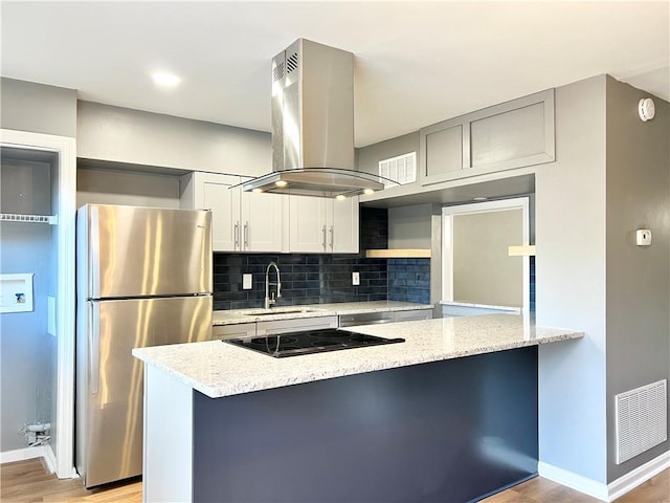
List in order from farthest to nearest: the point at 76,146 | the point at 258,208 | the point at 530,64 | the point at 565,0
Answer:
the point at 258,208 → the point at 76,146 → the point at 530,64 → the point at 565,0

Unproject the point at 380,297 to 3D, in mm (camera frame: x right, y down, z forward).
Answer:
(488, 488, 5242)

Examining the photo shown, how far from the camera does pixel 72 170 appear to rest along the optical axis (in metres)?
3.08

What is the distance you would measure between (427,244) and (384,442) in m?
2.64

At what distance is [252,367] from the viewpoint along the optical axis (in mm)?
1892

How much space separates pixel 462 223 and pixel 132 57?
3.11 metres

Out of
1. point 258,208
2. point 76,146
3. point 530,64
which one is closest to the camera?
point 530,64

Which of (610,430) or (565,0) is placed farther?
(610,430)

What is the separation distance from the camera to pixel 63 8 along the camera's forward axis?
211 cm

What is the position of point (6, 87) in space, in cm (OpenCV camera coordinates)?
(-193, -96, 287)

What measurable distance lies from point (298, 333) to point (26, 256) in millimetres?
2130

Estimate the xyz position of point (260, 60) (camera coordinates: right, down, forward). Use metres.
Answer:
(-0.40, -1.03, 2.63)

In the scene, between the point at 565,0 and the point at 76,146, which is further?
the point at 76,146

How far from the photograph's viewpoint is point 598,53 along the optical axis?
254 cm

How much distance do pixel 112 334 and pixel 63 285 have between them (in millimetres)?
476

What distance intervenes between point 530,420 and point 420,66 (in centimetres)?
227

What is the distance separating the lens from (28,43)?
244 centimetres

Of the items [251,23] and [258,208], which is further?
[258,208]

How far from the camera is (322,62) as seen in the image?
97.0 inches

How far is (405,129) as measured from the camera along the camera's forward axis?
400 cm

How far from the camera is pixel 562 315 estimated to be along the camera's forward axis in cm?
296

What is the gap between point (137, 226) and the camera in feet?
9.89

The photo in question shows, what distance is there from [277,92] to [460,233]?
8.49 feet
